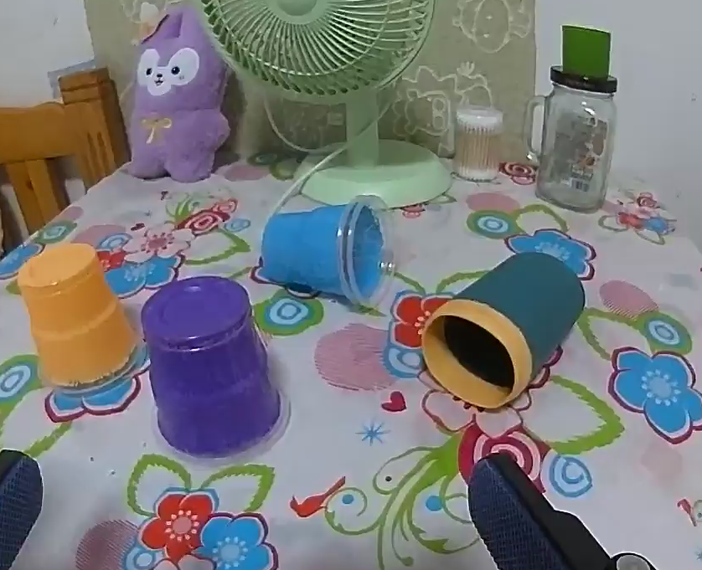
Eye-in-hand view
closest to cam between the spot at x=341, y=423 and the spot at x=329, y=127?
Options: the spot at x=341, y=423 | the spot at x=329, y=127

the spot at x=341, y=423

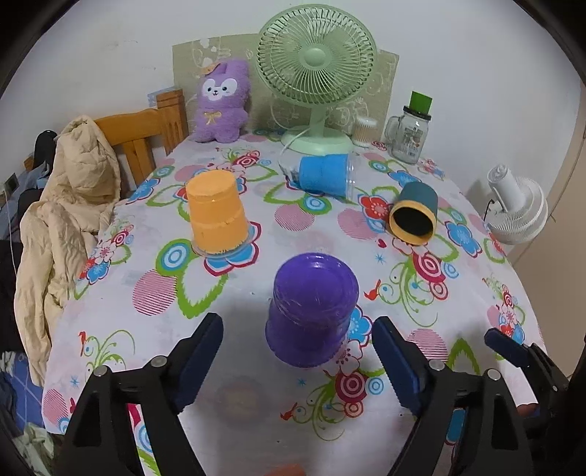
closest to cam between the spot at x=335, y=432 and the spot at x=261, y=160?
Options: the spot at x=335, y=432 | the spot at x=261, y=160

the spot at x=335, y=432

